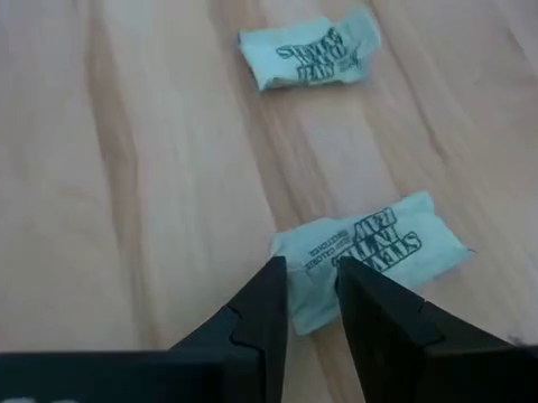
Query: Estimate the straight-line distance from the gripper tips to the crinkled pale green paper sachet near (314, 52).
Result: 0.081 m.
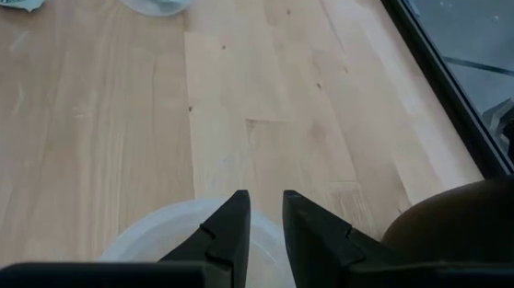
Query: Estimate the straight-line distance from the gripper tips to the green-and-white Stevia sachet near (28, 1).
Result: 0.264 m.
